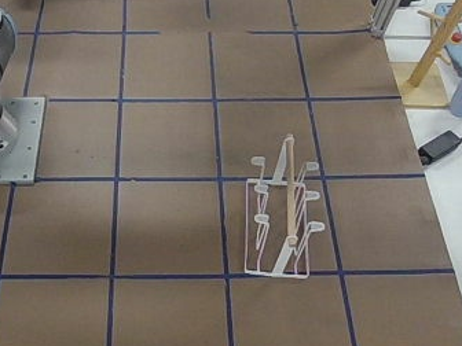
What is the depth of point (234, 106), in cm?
128.8
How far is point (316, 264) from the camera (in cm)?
107.3
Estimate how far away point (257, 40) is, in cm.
140.6
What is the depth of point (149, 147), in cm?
122.5
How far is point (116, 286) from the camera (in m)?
1.05
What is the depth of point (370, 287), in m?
1.05
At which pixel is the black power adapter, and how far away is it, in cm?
(450, 140), 130.2 cm
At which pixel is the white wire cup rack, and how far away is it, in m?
(274, 229), 1.110 m
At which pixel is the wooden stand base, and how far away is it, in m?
(424, 81), 1.396 m
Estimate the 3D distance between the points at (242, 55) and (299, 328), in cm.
75.3
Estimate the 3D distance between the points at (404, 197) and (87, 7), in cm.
100.3
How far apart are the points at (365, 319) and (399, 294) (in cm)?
9.3
